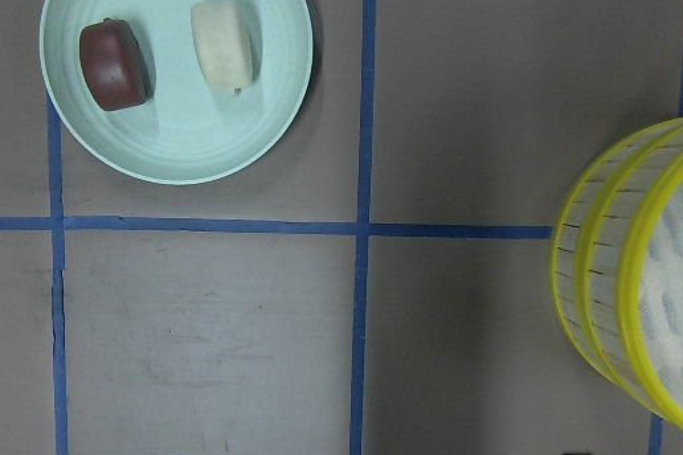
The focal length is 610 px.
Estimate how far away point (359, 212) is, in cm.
47.8
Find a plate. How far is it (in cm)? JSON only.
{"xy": [192, 132], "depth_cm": 47.0}
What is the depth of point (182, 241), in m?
0.483
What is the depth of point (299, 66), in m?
0.450
